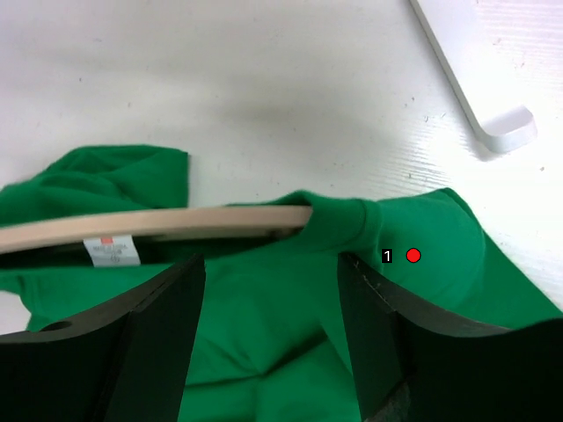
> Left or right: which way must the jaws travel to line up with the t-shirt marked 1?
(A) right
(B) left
A
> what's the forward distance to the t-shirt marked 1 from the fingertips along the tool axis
10 mm
